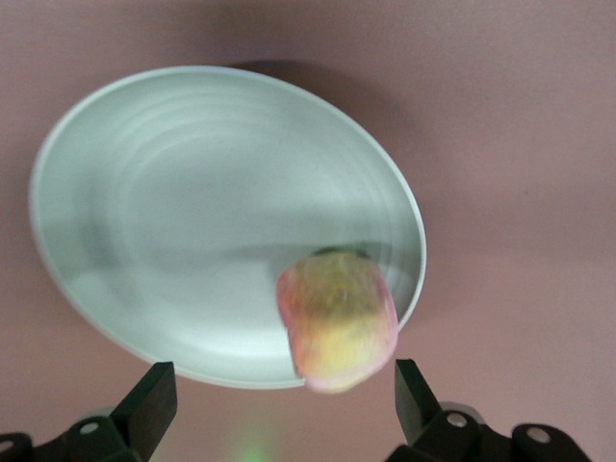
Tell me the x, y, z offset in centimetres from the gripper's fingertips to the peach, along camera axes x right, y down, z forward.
(2.4, -1.6, 2.5)

